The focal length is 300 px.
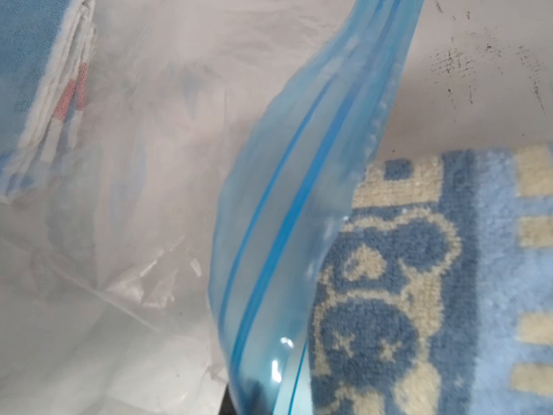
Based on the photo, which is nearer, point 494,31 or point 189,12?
point 189,12

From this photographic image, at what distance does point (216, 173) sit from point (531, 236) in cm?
16.8

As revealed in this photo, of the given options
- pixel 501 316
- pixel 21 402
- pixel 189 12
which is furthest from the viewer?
pixel 189 12

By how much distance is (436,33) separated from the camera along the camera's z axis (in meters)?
0.299

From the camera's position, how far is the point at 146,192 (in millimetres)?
197

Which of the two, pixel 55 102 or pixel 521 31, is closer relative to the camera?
pixel 55 102

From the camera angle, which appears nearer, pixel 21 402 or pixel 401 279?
pixel 401 279

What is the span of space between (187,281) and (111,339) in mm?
56

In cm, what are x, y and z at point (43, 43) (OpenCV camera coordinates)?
(-14.3, -9.4, 17.6)

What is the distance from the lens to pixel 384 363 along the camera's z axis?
10.6 cm

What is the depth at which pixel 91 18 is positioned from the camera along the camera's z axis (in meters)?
0.197

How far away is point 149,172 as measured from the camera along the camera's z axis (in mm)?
200

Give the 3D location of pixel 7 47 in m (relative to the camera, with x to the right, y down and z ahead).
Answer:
(-0.163, -0.091, 0.171)

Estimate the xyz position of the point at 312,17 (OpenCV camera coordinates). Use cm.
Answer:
(2.7, -14.6, 26.4)

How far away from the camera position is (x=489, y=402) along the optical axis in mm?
100

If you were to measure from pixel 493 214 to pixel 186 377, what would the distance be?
17.7 centimetres

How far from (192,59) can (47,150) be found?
0.384ft

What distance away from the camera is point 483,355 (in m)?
0.100

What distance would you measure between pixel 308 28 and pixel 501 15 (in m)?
0.204

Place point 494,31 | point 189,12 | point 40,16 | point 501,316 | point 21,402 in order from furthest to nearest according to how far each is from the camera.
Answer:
point 494,31, point 189,12, point 40,16, point 21,402, point 501,316

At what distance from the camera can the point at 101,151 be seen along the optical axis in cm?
19.3

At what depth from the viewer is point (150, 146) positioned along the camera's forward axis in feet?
0.669

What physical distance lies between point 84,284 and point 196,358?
0.082 m
